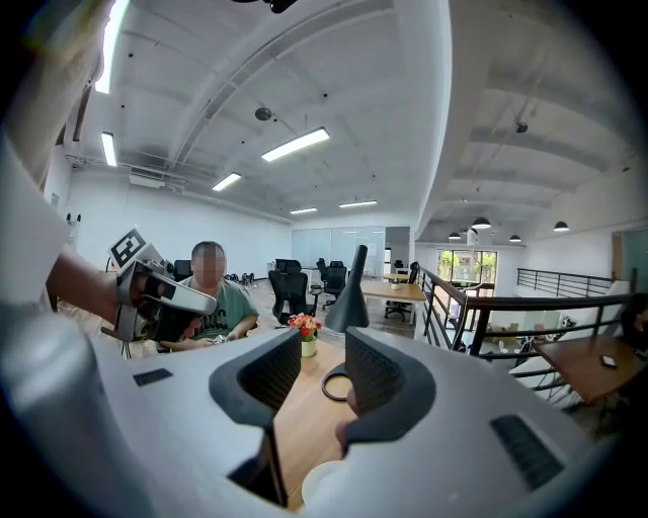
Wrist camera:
Is the spot at column 429, row 308 set back farther from the camera than the spot at column 450, row 189? Return a boolean.
false

depth from camera for the spot at column 250, row 178
Measure in metres.
Maybe 4.41 m.

Say the depth of the spot at column 223, row 304. Measure in metres.
About 0.78 m from the camera.

Determine whether the spot at column 308, row 151 is positioned farther from the camera than the spot at column 265, row 232. Return a boolean.
false

Depth reading at the spot at column 195, row 240 in metres?
It's roughly 3.75 m from the lens.

how far is it the spot at column 265, row 232 to the spot at column 223, row 304
Measure in metres.
Estimated: 5.75 m.

Estimate, in the real 3D scene, the distance from the spot at column 429, row 308 to the spot at column 195, row 240. Measure in metres.
Roughly 5.81 m in a straight line.

